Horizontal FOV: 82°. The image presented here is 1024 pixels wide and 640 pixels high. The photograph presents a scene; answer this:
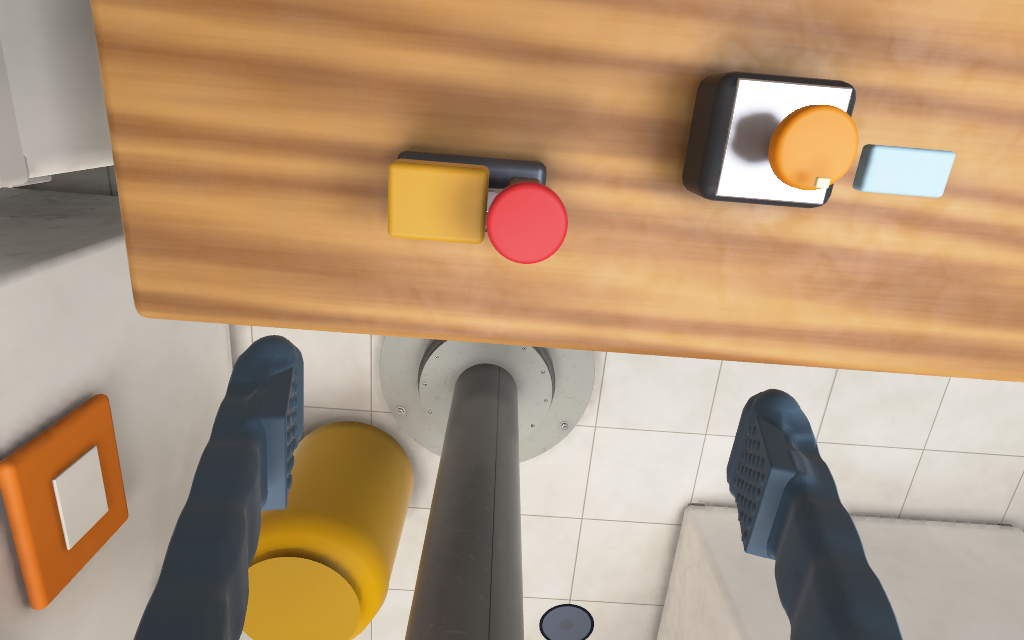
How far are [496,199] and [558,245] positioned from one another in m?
0.05

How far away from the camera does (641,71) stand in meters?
0.46

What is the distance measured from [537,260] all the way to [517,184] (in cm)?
5.0

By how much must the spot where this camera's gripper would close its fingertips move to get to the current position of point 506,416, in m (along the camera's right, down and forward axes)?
(-0.014, 0.165, 1.000)

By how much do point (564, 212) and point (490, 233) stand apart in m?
0.05

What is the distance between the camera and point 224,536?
0.10 metres

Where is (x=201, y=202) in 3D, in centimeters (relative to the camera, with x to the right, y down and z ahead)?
(-26.1, -9.9, 49.7)

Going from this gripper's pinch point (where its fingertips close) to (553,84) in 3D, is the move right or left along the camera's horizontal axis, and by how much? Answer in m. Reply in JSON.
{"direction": "right", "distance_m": 0.030}

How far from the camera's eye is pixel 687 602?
1587 millimetres

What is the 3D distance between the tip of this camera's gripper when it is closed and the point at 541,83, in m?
0.36

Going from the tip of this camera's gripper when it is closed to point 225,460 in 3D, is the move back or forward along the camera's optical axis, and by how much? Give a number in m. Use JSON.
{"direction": "back", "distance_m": 0.058}

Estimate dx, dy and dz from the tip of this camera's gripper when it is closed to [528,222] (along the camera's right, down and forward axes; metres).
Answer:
(0.007, -0.088, 0.198)

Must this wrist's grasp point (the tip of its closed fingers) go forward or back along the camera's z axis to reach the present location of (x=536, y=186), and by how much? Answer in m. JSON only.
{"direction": "forward", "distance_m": 0.191}

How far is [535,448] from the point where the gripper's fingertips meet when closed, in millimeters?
1417

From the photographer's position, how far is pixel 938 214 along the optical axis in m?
0.50

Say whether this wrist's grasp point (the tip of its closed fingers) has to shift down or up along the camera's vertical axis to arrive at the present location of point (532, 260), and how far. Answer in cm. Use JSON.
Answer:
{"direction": "up", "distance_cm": 6.5}

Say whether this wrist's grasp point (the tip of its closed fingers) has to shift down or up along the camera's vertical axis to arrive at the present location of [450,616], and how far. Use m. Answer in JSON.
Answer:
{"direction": "down", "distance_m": 0.321}

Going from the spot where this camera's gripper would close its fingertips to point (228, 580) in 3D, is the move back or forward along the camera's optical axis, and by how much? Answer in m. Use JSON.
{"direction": "back", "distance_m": 0.082}

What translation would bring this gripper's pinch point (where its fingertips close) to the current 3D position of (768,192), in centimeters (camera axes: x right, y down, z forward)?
(18.3, -11.9, 25.4)

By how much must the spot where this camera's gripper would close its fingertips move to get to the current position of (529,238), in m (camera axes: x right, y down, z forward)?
(0.008, -0.078, 0.201)
